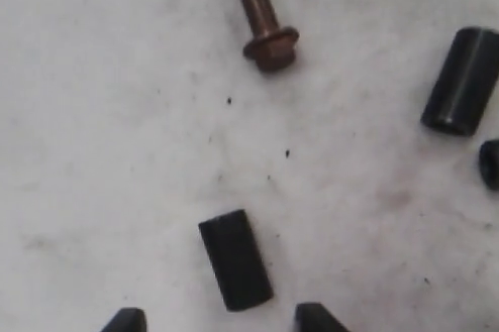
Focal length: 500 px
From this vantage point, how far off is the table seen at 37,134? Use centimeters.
19.5 centimeters
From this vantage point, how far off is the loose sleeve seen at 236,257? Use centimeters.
17.1 centimeters
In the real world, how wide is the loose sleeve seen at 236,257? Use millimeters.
17 millimeters
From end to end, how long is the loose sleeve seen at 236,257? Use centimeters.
3.3 centimeters
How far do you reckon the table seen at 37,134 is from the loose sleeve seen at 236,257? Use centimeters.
9.2 centimeters
